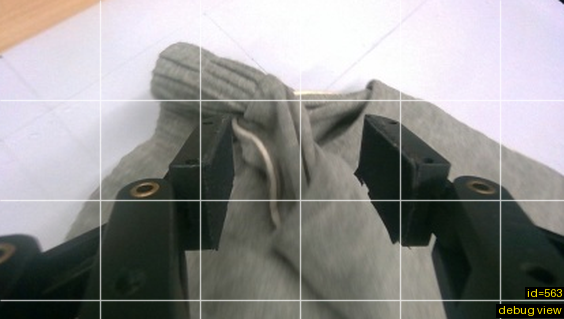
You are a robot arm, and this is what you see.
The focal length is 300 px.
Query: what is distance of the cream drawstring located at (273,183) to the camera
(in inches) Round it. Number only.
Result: 6
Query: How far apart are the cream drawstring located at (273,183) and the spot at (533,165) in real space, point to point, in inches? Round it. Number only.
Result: 8
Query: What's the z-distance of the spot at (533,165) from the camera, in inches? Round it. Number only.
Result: 9
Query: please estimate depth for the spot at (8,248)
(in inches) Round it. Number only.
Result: 2
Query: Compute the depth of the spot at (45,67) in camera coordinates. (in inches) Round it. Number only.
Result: 7
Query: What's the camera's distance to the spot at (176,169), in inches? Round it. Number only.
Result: 3
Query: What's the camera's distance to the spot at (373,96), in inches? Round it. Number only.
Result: 8
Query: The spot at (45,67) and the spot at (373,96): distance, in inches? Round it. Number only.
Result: 8
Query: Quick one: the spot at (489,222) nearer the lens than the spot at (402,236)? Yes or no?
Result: Yes
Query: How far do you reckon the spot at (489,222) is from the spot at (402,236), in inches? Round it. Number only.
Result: 1
